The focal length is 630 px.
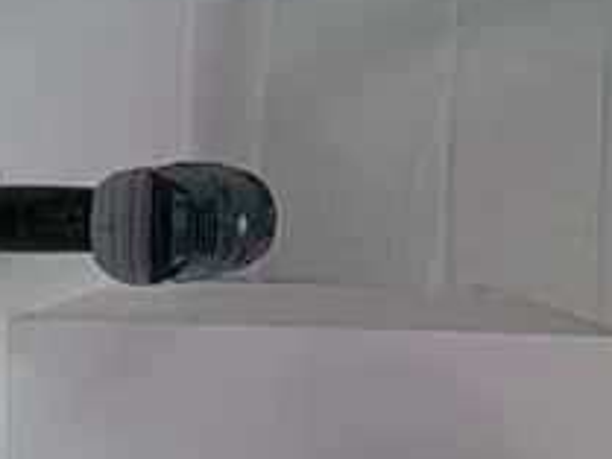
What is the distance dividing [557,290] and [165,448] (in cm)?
74.1

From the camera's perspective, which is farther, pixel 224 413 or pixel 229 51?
pixel 229 51

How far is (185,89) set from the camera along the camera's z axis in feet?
3.095

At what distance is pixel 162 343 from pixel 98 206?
196mm

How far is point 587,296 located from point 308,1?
61.3 centimetres

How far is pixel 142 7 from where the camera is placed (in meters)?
0.718

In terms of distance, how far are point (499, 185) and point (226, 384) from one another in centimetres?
68.9

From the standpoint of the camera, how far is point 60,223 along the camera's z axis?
0.819ft

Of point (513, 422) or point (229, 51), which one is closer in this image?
point (513, 422)

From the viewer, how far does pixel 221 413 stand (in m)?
0.395

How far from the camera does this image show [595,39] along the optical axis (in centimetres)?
97.7

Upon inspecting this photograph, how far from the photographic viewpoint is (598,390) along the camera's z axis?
392mm

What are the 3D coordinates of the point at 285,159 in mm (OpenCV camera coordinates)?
(-32, -106, 968)

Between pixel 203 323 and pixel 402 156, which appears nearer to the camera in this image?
pixel 203 323

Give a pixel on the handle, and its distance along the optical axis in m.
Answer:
(19, 220), 0.248 m

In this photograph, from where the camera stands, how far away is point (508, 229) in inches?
38.14

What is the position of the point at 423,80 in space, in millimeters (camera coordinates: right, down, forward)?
(176, -224, 974)

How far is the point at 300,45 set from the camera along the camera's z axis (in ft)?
3.191
